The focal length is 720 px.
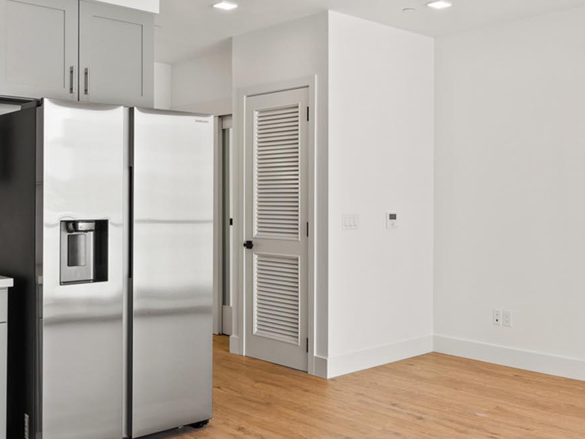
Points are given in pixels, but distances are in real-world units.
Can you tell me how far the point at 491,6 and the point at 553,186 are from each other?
56.1 inches

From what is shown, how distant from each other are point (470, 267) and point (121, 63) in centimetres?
311

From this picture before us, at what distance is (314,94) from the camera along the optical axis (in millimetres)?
5419

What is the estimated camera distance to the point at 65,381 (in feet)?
12.8

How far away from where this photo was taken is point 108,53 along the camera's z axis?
457 cm

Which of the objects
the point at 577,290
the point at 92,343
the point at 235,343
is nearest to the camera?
the point at 92,343

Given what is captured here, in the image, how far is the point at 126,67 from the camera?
465 centimetres

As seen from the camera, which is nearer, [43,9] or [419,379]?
[43,9]

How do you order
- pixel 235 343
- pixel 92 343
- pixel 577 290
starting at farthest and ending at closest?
1. pixel 235 343
2. pixel 577 290
3. pixel 92 343

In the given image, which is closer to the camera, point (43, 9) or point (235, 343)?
point (43, 9)

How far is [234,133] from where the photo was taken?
6213 mm

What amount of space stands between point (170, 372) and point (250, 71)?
2.81 meters

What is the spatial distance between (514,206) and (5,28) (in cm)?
367

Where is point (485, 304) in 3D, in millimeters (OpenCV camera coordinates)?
(1603, 690, 5754)

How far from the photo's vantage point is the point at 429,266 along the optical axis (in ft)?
20.1

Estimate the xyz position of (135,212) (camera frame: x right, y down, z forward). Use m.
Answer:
(-0.81, -0.05, 4.11)

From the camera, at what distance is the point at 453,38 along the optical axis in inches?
234

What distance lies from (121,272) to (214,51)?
11.0 ft

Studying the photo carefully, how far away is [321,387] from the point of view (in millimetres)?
5161

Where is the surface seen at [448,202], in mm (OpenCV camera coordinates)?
(1361, -155, 6023)

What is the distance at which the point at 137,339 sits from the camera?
163 inches

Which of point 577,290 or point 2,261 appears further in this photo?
point 577,290

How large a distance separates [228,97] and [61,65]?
2.49 metres
